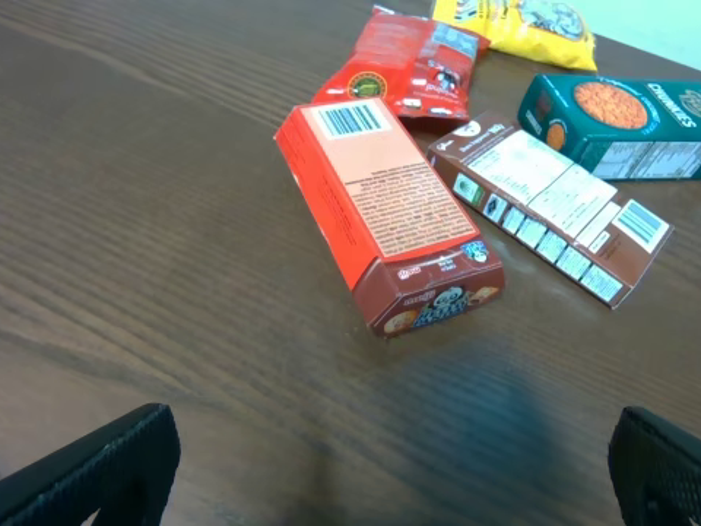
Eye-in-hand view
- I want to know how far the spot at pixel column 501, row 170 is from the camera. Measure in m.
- 0.29 metres.
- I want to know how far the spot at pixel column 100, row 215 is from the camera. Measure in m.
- 0.27 metres.
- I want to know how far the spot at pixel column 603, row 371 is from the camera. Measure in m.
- 0.24 metres.
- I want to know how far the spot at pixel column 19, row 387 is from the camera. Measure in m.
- 0.21 metres.
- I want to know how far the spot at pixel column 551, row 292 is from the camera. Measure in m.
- 0.27 metres.
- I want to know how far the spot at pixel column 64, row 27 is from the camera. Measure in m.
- 0.38 metres.
